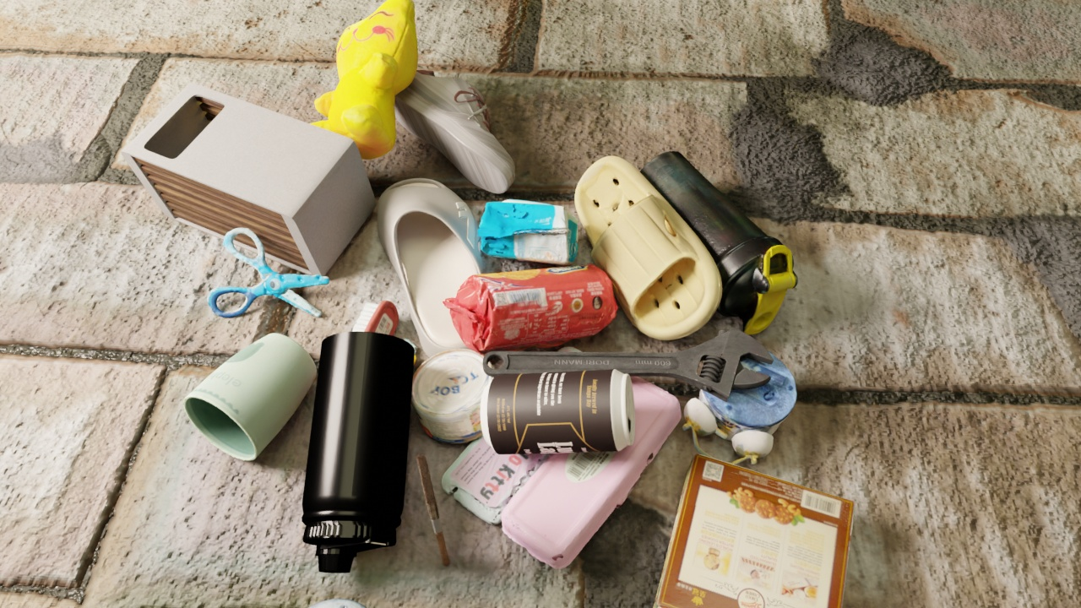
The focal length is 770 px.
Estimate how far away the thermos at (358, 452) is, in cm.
68.6
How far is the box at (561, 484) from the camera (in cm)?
72.8
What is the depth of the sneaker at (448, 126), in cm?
95.0
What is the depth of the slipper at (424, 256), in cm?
84.0
